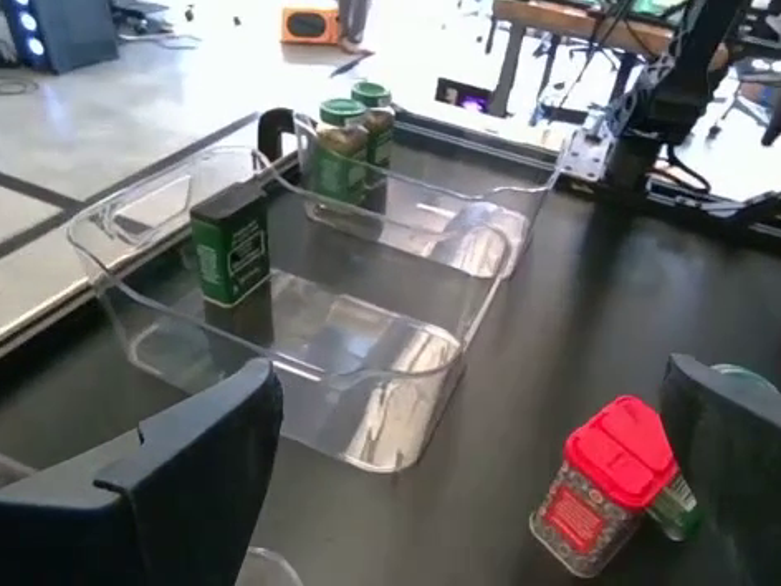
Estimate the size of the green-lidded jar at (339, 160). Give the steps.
Actual size ~ 9.5 cm
Opposite edges: (336, 197), (346, 100)
Size in pixels = sqrt((346 - 336)**2 + (197 - 100)**2) = 98 px
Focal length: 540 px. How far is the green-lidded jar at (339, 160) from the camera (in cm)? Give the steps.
Distance from the camera = focal length * actual size / size in pixels = 540 * 9.5 / 98 = 52.3 cm
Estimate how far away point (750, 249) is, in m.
0.63
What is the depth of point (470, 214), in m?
0.60
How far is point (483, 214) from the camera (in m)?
0.61
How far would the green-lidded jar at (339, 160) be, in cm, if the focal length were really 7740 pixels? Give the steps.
Distance from the camera = focal length * actual size / size in pixels = 7740 * 9.5 / 98 = 750.3 cm
